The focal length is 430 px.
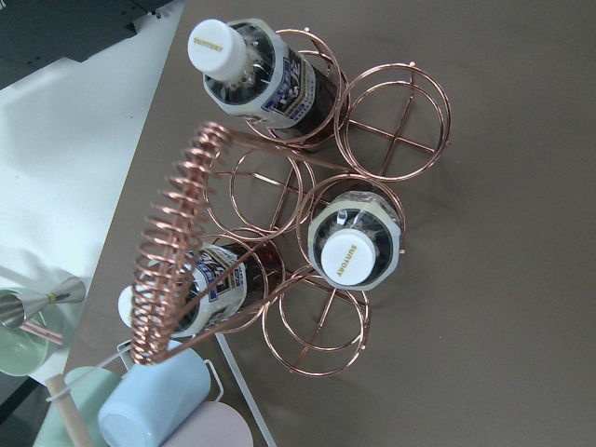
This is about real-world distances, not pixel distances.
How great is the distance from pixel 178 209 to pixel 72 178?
0.606 meters

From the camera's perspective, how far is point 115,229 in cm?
53.3

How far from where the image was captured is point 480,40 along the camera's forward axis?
1.353 ft

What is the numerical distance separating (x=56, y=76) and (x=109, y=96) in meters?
0.103

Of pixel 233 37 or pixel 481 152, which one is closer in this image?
pixel 233 37

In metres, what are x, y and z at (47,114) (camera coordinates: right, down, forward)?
(-0.394, -0.176, 0.679)

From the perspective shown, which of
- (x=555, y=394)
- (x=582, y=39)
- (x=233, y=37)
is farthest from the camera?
(x=555, y=394)

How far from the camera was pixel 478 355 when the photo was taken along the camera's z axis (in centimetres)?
44.3

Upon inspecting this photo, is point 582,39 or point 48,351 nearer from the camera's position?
point 582,39

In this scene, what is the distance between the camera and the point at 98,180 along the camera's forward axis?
66.9 cm

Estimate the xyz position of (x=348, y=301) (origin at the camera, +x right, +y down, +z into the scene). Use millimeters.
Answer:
(54, 81, 467)

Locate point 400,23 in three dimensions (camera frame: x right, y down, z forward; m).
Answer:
(0.101, -0.200, 0.428)

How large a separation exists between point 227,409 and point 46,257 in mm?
468

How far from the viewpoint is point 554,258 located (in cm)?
41.7

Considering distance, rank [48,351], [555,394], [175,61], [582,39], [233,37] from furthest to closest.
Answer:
[48,351]
[175,61]
[555,394]
[582,39]
[233,37]

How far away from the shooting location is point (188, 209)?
163 mm

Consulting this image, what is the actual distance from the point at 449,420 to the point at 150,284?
0.401 metres

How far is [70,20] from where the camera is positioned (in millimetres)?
537

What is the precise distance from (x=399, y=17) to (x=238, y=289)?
30.7 cm

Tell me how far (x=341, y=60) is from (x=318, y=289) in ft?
0.793

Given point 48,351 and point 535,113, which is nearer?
point 535,113

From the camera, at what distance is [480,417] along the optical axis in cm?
44.9

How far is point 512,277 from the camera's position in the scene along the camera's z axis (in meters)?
0.427
